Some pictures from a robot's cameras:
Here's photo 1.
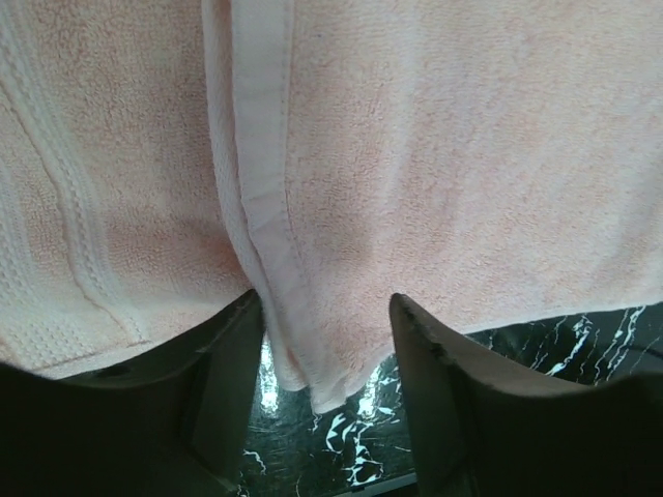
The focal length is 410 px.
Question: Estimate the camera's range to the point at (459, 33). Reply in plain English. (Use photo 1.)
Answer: Close to 14.2cm.

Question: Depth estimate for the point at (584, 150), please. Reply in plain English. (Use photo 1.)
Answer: Close to 18.7cm.

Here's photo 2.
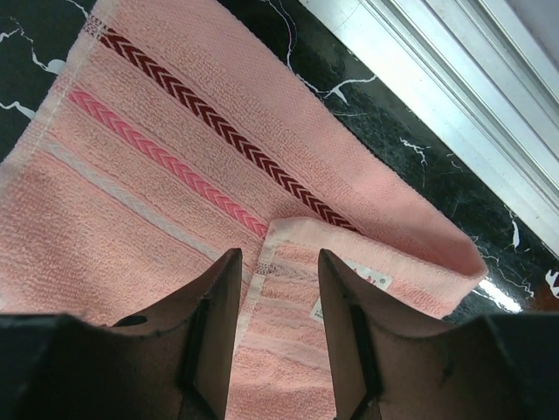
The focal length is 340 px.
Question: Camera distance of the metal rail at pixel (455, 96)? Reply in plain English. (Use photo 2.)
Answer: Close to 15.4cm.

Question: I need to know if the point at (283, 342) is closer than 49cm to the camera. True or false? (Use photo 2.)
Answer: true

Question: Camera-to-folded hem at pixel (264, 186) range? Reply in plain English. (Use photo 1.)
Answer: About 14.0cm from the camera.

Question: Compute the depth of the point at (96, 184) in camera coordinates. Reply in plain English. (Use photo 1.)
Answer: The point at (96, 184) sits about 12.9cm away.

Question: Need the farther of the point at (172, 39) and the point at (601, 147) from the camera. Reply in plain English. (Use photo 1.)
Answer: I think the point at (601, 147).

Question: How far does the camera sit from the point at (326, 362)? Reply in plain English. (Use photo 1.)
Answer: It's 17.2cm away.

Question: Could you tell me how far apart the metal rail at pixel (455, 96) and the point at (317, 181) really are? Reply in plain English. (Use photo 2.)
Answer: 7.3cm or so.

